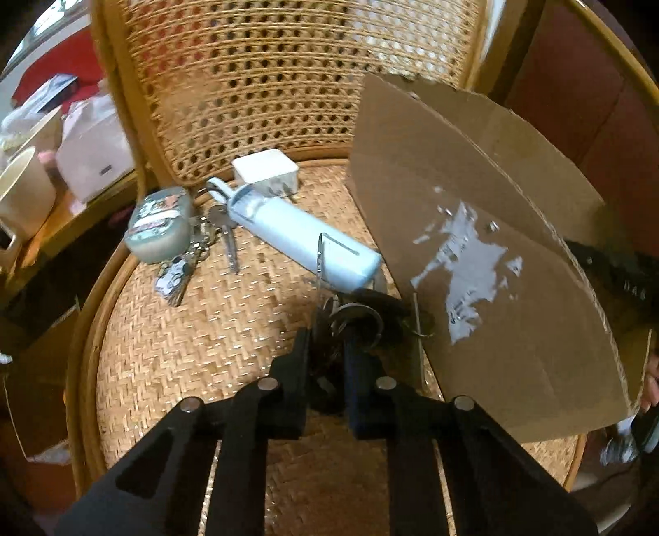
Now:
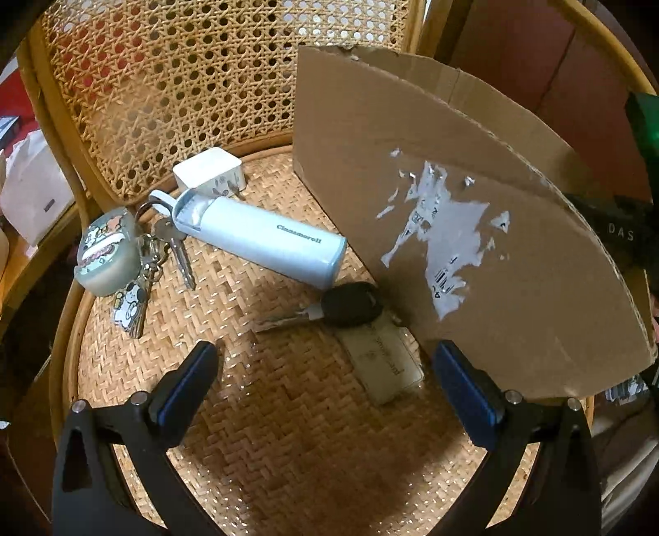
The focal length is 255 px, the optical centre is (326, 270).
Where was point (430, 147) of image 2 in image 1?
[466, 190]
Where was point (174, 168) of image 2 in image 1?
[234, 161]
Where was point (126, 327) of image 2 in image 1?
[166, 294]
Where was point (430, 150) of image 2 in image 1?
[466, 192]
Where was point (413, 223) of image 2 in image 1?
[443, 254]
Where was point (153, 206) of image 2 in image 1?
[209, 192]
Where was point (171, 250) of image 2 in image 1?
[221, 235]
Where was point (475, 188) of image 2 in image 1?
[497, 233]
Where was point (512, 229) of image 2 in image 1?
[523, 273]
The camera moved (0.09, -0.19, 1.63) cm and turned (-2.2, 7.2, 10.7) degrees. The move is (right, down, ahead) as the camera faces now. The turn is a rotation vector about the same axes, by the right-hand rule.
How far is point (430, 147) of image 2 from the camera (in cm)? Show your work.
Same point in image 1: (466, 190)
Lens distortion: too large to triangulate
Estimated depth ≈ 8.0 cm
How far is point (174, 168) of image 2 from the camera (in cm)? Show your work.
Same point in image 1: (234, 161)
Lens distortion: too large to triangulate
Estimated depth ≈ 16.8 cm
